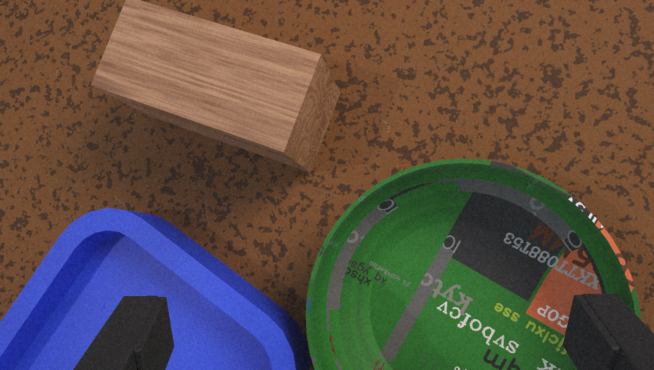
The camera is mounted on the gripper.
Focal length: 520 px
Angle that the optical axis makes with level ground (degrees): 77
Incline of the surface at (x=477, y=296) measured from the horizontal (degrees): 0
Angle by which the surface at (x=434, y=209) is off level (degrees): 33
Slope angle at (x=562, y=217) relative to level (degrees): 61
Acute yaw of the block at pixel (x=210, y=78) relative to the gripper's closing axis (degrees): 21
